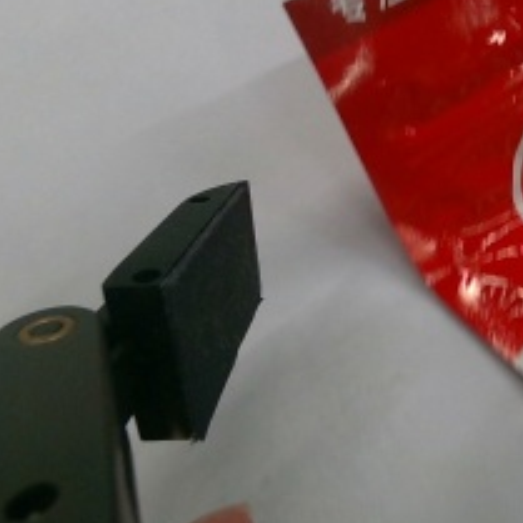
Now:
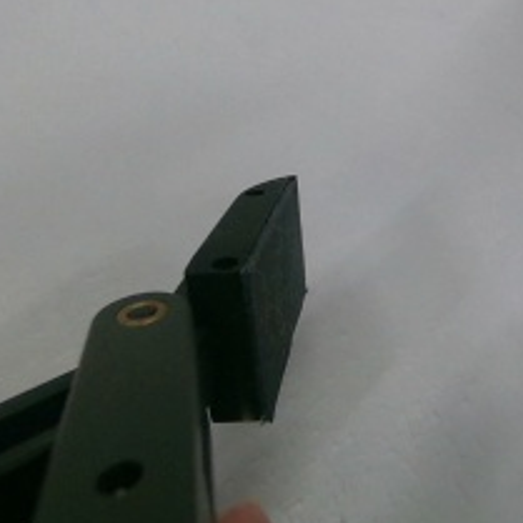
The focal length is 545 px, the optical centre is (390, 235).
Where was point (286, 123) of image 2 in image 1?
[249, 121]
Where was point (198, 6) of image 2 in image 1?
[180, 16]
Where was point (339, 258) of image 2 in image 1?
[284, 246]
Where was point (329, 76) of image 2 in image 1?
[295, 77]
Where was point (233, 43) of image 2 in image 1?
[208, 49]
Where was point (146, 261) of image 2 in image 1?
[105, 246]
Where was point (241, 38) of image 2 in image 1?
[216, 44]
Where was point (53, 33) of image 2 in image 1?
[46, 45]
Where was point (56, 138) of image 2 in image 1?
[38, 137]
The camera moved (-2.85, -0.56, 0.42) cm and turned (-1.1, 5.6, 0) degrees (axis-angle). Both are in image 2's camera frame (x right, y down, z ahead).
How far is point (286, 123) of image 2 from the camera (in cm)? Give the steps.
Match in image 1: (249, 121)
Lens distortion: small
Without the rotation = (249, 121) rotated by (1.1, -5.6, 0) degrees = (190, 106)
Shift in x = 190 − 286 = -96 px
Pixels from centre = 190 − 390 = -200 px
Depth = (focal length × move right − pixels from centre × move ahead) ÷ shift = (545 × (-2.85) − (-200) × 0.42) ÷ (-96) = (-1553.25 − (-84)) ÷ (-96) = -1469.25 ÷ (-96) = 15.3 cm
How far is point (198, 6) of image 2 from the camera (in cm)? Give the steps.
Match in image 1: (180, 16)
Lens distortion: small
Without the rotation = (180, 16) rotated by (1.1, -5.6, 0) degrees = (114, -6)
Shift in x = 114 − 198 = -84 px
Pixels from centre = 114 − 390 = -276 px
Depth = (focal length × move right − pixels from centre × move ahead) ÷ shift = (545 × (-2.85) − (-276) × 0.42) ÷ (-84) = (-1553.25 − (-115.92)) ÷ (-84) = -1437.33 ÷ (-84) = 17.1 cm
